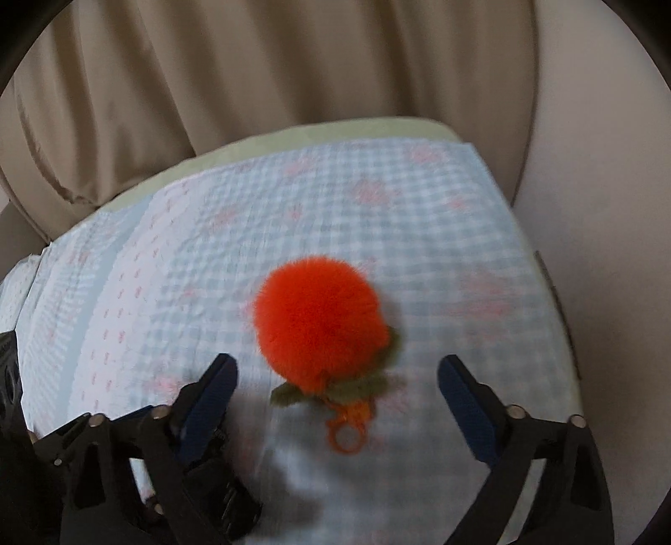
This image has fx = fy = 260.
From the lens, the point at <431, 349> is about 6.2 in away.
The point at <412, 109> appears at a camera distance of 17.3 in.
From the point at <490, 167> to the point at <310, 185> it is 17.6 in.
Of the point at <490, 167> and the point at <310, 185>, the one sitting further away is the point at <490, 167>.
The point at <289, 87> and the point at <412, 109> sit about 10.2 in from each other.
Measured from the camera, the closer of the point at <298, 173> and the point at <226, 291> is the point at <226, 291>.
The distance between the lens and the point at <289, 87> is 15.8 in.
